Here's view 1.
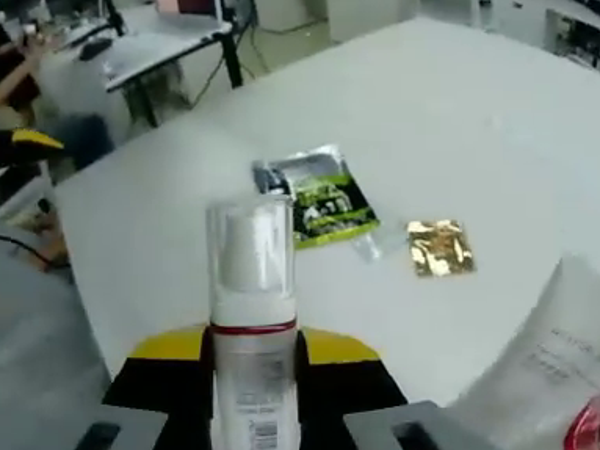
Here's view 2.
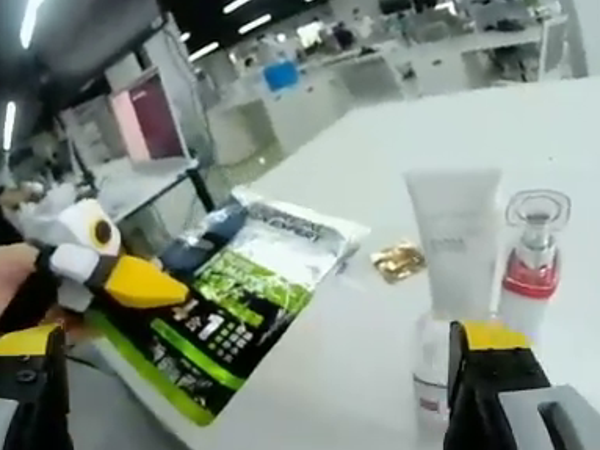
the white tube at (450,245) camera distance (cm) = 19.2
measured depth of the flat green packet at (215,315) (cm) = 17.2
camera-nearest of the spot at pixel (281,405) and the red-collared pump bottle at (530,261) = red-collared pump bottle at (530,261)
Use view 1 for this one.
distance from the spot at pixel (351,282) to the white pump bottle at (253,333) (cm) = 21.2
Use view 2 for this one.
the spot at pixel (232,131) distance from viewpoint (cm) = 366.9
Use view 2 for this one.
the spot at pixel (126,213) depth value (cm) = 59.9
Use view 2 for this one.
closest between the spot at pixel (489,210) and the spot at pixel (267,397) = spot at pixel (489,210)
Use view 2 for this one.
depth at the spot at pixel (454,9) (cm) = 317.9
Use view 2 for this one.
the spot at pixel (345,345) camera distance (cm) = 32.9
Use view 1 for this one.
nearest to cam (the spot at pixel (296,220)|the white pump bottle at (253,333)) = white pump bottle at (253,333)
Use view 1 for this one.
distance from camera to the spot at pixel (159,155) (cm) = 48.8
